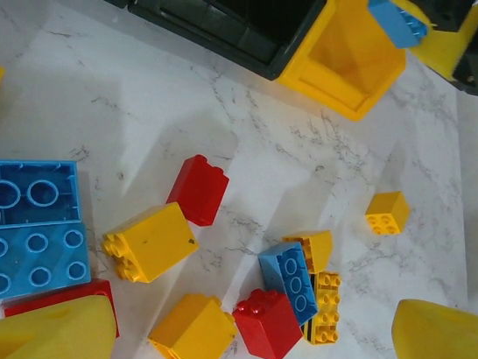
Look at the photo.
Quick question: the red lego at (269, 325) or the blue lego at (288, 278), which is closer to the gripper's fingertips? Answer in JSON.
=> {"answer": "red lego"}
In the frame, is the yellow lego at (192, 334) right or left of the jaws? Answer in JSON.
=> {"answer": "left"}
If someone slid the blue lego at (288, 278) over to the yellow lego at (192, 334), would it travel up or down in the frame? Answer in JSON.
=> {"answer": "down"}
